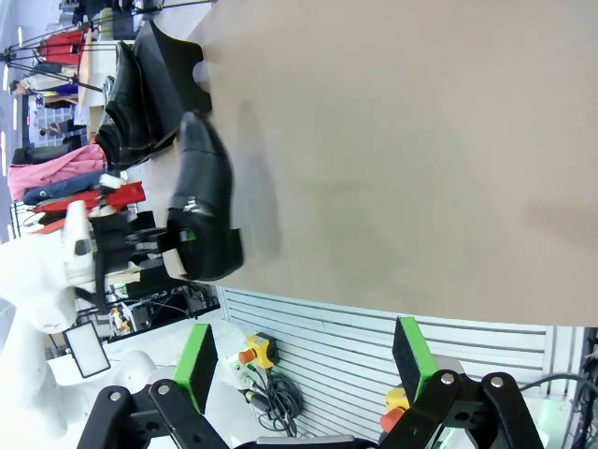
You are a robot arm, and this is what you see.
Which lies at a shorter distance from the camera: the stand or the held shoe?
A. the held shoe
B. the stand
A. the held shoe
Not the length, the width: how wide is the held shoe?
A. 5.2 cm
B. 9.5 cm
B. 9.5 cm
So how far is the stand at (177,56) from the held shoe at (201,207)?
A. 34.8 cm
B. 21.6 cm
A. 34.8 cm
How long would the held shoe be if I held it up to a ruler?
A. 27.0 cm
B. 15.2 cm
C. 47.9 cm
A. 27.0 cm
